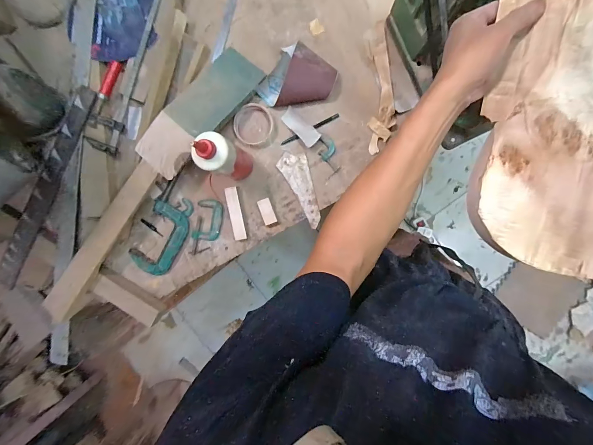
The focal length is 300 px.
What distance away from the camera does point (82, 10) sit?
659 mm

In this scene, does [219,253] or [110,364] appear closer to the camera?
[219,253]

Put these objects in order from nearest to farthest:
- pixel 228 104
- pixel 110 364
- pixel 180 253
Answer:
pixel 228 104 → pixel 180 253 → pixel 110 364

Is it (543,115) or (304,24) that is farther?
(304,24)

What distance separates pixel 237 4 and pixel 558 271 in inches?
29.71

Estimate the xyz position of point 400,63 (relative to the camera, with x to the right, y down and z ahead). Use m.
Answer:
(0.217, -0.331, 0.618)

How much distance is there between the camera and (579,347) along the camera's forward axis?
130.9 cm

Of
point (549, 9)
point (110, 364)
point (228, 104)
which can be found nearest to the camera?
point (549, 9)

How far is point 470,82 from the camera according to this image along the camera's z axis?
33.2cm

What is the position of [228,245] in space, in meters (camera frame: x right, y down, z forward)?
(-0.158, 0.052, 0.686)

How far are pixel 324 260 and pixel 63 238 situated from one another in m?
0.66

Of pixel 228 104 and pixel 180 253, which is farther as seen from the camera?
pixel 180 253

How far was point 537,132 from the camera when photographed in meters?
0.33

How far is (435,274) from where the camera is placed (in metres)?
0.47

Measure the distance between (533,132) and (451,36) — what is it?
14.6 cm

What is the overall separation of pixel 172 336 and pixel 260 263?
1.815 ft

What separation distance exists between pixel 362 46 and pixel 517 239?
49.8 centimetres

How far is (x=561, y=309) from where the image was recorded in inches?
50.80

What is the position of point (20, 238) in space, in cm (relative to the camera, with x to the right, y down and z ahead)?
(-63.3, 3.7, 67.9)

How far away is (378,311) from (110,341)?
1516 mm

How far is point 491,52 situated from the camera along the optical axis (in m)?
0.32

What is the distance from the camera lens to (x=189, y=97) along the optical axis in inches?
25.05

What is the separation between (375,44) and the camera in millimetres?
622
